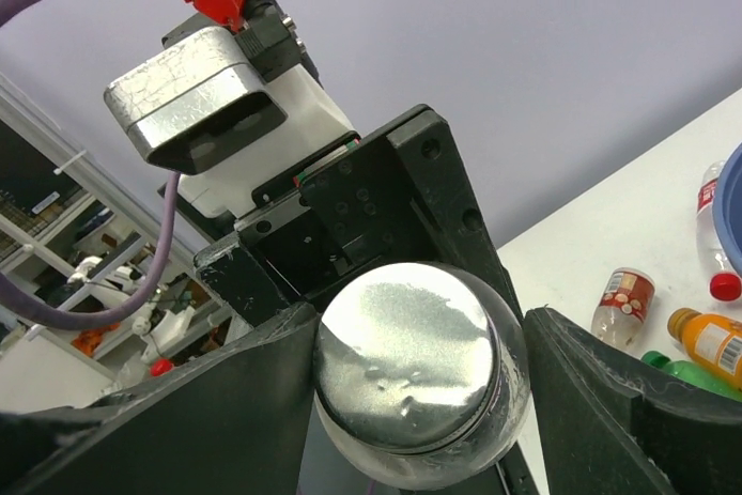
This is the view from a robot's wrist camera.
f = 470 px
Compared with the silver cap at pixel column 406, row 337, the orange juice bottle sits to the right in the photo.
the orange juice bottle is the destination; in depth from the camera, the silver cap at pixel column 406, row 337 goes farther
